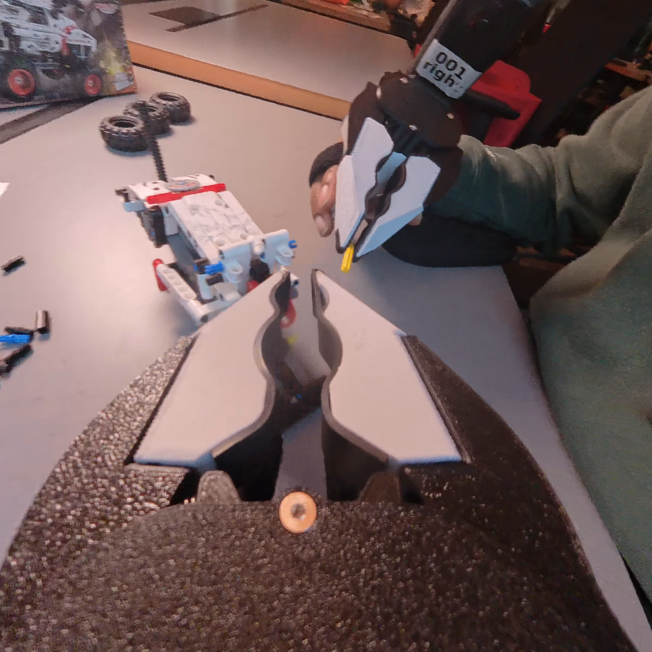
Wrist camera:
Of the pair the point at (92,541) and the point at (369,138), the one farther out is the point at (369,138).
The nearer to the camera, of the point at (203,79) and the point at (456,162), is the point at (456,162).
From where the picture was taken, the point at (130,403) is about 7.4 centimetres away.
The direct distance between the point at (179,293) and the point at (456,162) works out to 21.7 centimetres.
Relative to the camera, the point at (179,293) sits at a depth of 18.5 centimetres.
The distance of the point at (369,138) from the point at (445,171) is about 6.2 centimetres.
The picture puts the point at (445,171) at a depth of 23.2 centimetres.
